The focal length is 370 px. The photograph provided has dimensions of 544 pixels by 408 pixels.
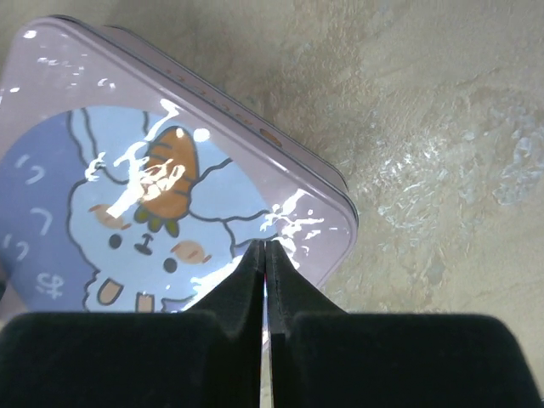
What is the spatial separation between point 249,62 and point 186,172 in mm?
81

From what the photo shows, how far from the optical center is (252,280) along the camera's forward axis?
99mm

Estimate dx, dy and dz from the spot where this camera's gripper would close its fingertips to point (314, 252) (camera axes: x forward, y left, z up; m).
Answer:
(0.035, -0.024, -0.006)

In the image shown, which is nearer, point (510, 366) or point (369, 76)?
point (510, 366)

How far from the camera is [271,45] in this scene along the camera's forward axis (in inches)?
8.15

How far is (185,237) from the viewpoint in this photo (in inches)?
7.33

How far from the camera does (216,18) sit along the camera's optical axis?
8.05 inches

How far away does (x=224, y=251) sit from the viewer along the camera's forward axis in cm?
18.8

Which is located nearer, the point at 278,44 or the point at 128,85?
the point at 128,85

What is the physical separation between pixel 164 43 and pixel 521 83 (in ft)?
0.66

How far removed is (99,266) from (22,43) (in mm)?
109

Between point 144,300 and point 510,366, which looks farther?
point 144,300

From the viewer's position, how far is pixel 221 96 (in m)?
0.20

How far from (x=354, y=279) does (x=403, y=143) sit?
97 mm

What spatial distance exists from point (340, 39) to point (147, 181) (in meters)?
0.13

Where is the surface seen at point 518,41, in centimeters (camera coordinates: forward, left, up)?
(19.5, -13.0, 8.6)

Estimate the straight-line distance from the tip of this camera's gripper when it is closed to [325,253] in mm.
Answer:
46

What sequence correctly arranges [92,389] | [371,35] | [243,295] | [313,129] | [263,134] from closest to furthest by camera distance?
[92,389], [243,295], [263,134], [371,35], [313,129]

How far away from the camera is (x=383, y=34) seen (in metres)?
0.20

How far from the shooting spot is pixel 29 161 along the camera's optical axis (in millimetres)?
173

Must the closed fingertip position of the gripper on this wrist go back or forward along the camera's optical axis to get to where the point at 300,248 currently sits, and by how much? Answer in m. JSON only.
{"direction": "forward", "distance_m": 0.035}

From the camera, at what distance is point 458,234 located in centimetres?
23.7

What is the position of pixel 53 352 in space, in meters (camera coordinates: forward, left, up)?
(0.032, 0.019, -0.013)

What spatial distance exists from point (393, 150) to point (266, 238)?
0.10m

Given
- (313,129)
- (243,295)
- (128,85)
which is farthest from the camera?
(313,129)

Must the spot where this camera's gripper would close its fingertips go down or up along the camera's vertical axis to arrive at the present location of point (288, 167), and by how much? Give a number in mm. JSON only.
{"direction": "up", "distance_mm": 34}

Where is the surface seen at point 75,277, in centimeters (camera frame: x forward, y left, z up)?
(19.8, 10.7, -4.0)
